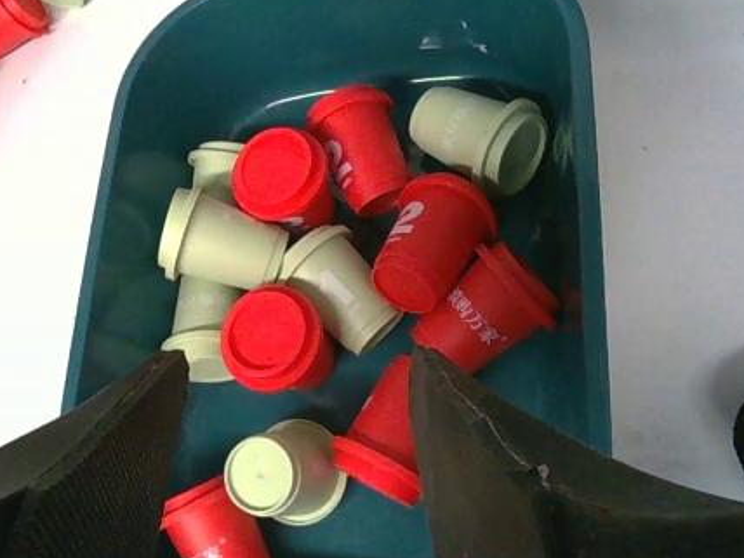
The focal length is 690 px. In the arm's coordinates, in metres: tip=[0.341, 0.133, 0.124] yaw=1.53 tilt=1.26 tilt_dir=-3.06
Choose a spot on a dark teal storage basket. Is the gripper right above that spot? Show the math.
Dark teal storage basket: at (463, 13)
Spot straight below the gripper: (370, 426)
Offset right in the image: about 0.043 m
Offset up in the image: about 0.145 m
Image right, in the arm's axes = (cos(yaw), sin(yaw)) = (cos(1.53), sin(1.53)) = (0.041, 0.999)
Image up, in the arm's axes = (-sin(yaw), cos(yaw)) = (-0.999, 0.041)
Move = offset right * image right + offset up * image up = 0.043 * (0.041, 0.999) + 0.145 * (-0.999, 0.041) = (-0.143, 0.049) m
New position = tip + move = (0.341, 0.133) + (-0.143, 0.049) = (0.198, 0.182) m
Length of the move = sqrt((-0.143)^2 + 0.049^2) = 0.151 m
Lined up (within 0.02 m)? 0.151 >= 0.02, so no
